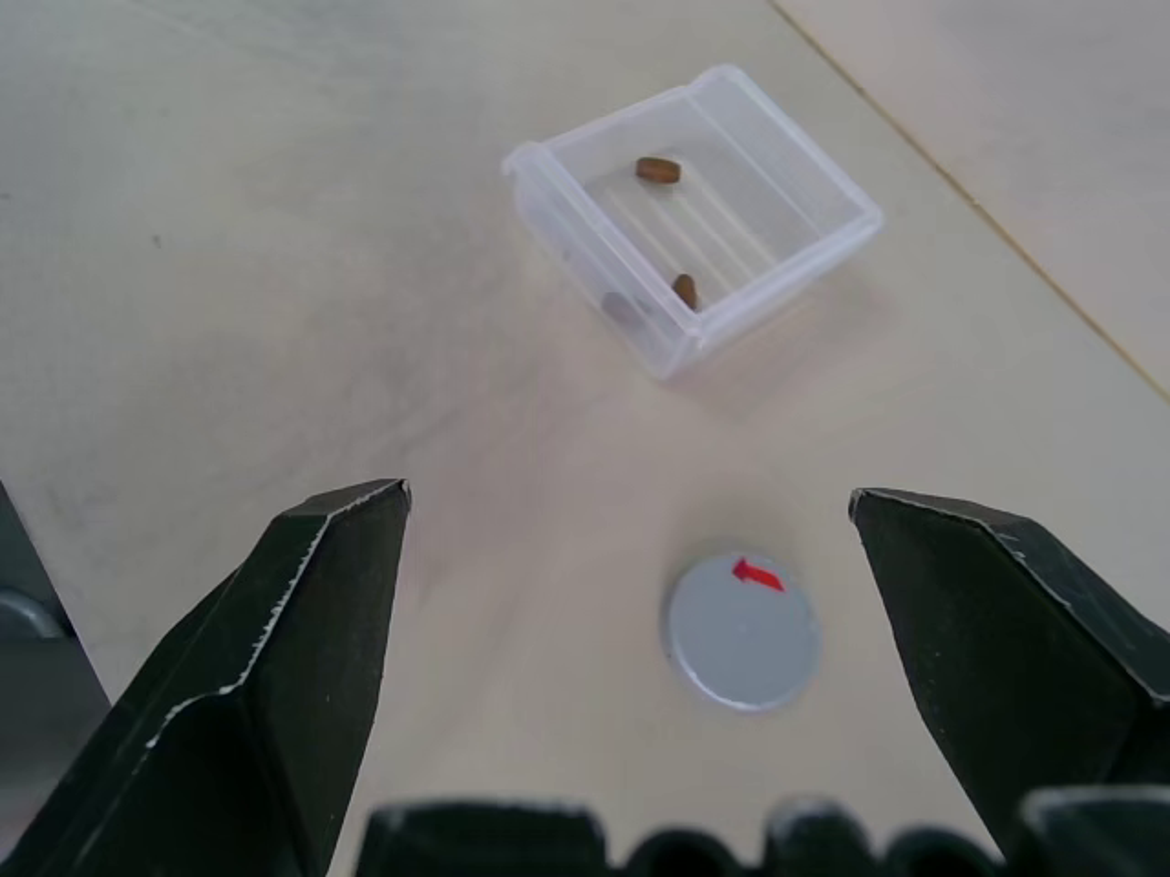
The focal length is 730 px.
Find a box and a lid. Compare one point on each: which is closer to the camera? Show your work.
Box: pixel (704, 211), depth ≈ 30.7 cm
Lid: pixel (741, 629), depth ≈ 22.6 cm
Depths: 22.6 < 30.7
Closer to the camera: lid
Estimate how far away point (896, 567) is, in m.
0.093
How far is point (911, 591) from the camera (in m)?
0.089
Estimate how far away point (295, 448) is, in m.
0.229
